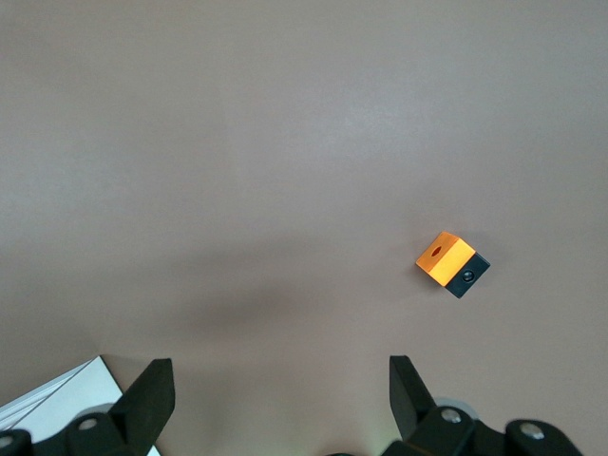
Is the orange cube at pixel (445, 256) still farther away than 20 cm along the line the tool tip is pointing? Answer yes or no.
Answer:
Yes.
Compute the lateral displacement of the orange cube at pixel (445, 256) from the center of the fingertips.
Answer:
8.8 in to the right.
